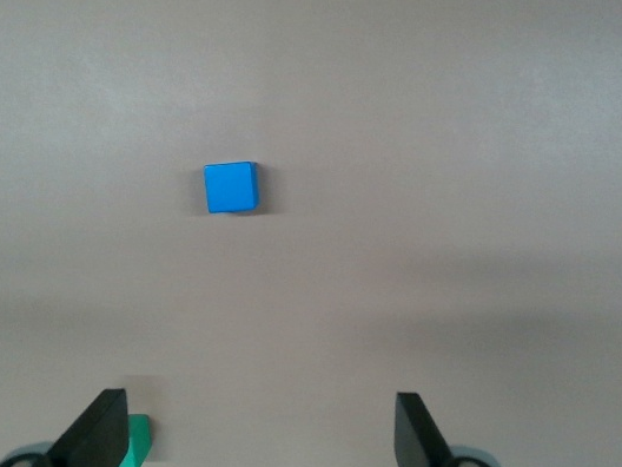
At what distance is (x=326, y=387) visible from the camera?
1.840 ft

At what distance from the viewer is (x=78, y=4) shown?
1.593ft

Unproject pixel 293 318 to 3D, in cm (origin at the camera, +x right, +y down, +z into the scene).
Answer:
(-2.1, 10.2, 54.6)

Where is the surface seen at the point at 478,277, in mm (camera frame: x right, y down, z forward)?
(196, 52, 539)

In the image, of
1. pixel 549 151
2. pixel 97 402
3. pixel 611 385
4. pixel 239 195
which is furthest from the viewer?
pixel 611 385

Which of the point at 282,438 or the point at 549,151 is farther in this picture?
the point at 282,438

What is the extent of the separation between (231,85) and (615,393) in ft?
1.926

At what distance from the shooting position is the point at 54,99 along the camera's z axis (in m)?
0.502

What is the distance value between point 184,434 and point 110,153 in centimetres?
35.8

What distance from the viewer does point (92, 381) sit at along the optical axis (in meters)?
0.558

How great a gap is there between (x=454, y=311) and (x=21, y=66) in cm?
56.8

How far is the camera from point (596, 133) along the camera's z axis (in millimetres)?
513

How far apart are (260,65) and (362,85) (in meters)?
0.113

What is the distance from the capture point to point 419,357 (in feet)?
1.819

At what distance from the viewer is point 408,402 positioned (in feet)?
0.455

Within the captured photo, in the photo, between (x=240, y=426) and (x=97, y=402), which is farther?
(x=240, y=426)

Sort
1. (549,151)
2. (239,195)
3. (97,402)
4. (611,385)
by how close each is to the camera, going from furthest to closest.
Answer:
(611,385) → (549,151) → (239,195) → (97,402)

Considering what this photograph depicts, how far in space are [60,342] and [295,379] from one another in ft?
0.962

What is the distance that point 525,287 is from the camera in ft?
1.776

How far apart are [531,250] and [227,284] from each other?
35.7cm

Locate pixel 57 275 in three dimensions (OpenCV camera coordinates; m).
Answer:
(-0.305, 0.050, 0.535)

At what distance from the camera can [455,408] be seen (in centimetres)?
56.6
